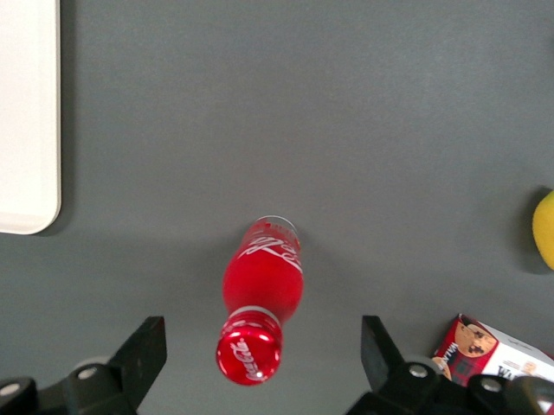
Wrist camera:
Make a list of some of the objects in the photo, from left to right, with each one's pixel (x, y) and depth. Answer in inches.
1. white tray: [30, 121], 11.8 in
2. red coca-cola bottle: [262, 285], 7.4 in

